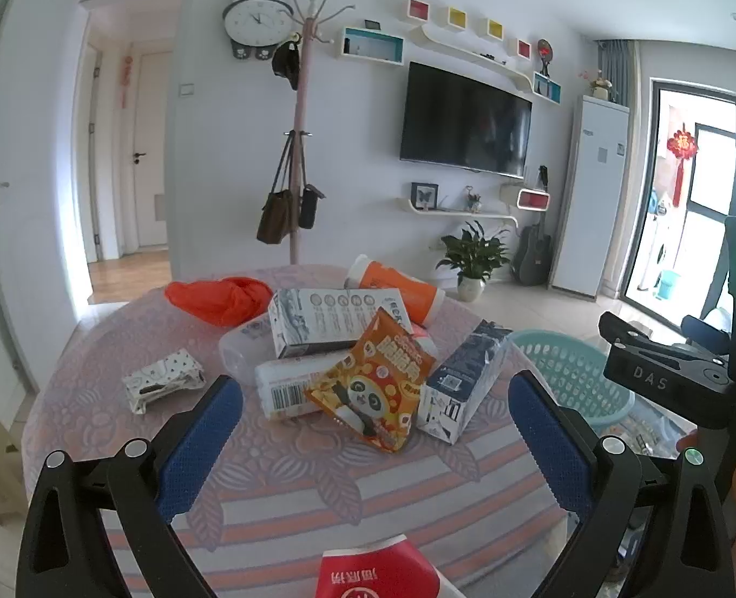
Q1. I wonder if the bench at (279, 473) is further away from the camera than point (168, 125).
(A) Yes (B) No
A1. (B) No

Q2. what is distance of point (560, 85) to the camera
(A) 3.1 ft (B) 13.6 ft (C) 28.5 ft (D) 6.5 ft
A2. (D) 6.5 ft

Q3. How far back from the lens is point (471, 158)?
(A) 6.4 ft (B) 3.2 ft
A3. (A) 6.4 ft

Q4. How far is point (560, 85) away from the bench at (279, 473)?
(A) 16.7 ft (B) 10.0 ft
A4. (B) 10.0 ft

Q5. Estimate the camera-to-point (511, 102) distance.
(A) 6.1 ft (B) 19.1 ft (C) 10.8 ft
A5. (A) 6.1 ft

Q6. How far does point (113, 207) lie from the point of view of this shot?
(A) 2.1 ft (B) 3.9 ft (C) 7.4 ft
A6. (C) 7.4 ft

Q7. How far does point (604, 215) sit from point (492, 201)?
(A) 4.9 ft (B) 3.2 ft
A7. (B) 3.2 ft

